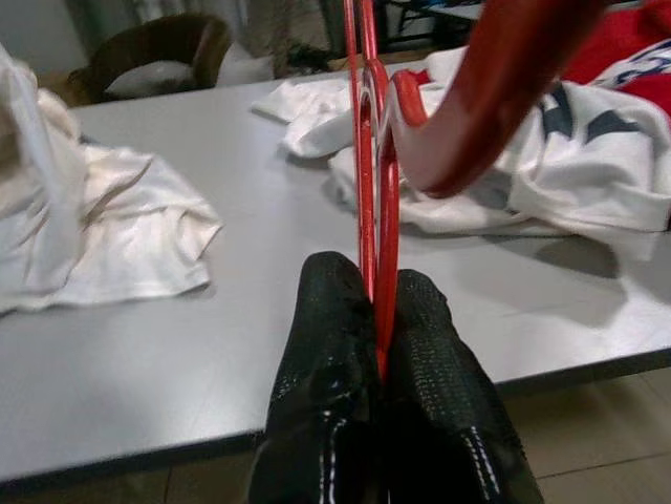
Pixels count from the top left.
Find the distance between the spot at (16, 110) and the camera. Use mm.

299 millimeters

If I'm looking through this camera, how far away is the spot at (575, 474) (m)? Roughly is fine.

0.80 meters

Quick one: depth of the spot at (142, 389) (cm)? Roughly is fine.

22 centimeters

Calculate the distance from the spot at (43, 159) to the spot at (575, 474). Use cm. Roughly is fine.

97 centimeters

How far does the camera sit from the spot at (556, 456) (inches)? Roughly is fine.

33 inches

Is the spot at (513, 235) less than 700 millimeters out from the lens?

yes

